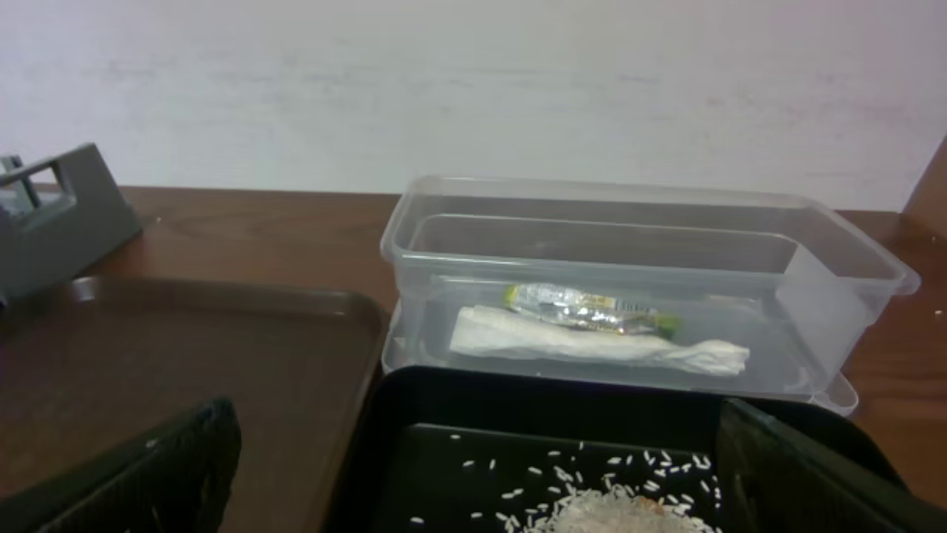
- whats the distance to the black tray seen at x=518, y=416 from the gripper fingers
[m] Digits only.
= 0.209
